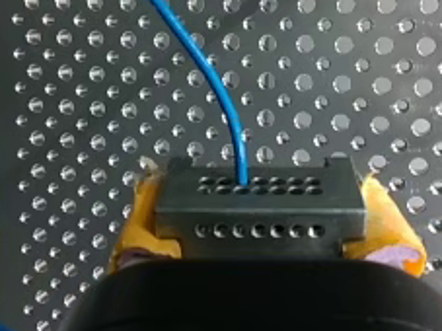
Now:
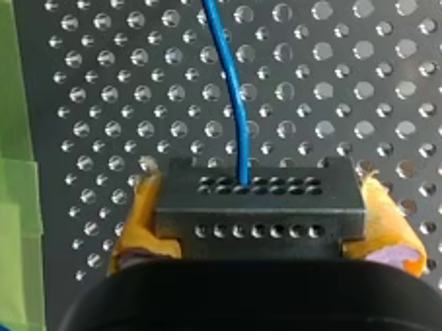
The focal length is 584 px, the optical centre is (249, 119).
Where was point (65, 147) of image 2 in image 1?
[22, 218]
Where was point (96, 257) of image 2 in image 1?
[45, 324]
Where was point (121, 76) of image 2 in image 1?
[80, 158]
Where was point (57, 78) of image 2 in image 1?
[20, 154]
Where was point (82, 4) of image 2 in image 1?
[49, 89]
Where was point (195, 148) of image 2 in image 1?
hidden
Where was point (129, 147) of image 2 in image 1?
[83, 223]
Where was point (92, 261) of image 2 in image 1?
[41, 327]
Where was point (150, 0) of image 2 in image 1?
[112, 92]
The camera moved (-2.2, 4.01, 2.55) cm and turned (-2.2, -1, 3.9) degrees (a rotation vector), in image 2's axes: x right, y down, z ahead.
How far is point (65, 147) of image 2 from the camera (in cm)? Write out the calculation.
Match in image 1: (22, 218)
Lens distortion: small
With the camera's turn undone = (22, 218) rotated by (2.2, 1, -3.9) degrees = (41, 209)
Shift in y = 209 - 147 = 62 px
Pixels from centre = 209 - 119 = 90 px
Depth = (focal length * move down - pixels from centre * move ahead) / shift = (584 * 4.01 - 90 * 2.55) / 62 = (2341.84 - 229.5) / 62 = 2112.34 / 62 = 34.1 cm
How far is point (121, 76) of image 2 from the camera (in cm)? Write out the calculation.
Match in image 1: (80, 158)
Lens distortion: small
With the camera's turn undone = (80, 158) rotated by (2.2, 1, -3.9) degrees = (94, 146)
Shift in y = 146 - 76 = 70 px
Pixels from centre = 146 - 119 = 27 px
Depth = (focal length * move down - pixels from centre * move ahead) / shift = (584 * 4.01 - 27 * 2.55) / 70 = (2341.84 - 68.85) / 70 = 2272.99 / 70 = 32.5 cm
